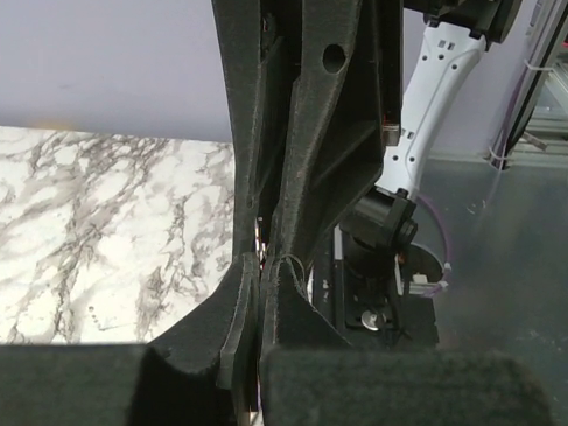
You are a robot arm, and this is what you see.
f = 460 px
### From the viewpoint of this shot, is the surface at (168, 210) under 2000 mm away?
Yes.

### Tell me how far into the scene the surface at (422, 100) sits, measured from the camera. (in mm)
498

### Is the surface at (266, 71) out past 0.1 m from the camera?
Yes.

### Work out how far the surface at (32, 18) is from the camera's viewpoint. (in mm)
729

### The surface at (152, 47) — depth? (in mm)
751

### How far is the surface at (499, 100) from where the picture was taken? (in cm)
75.9

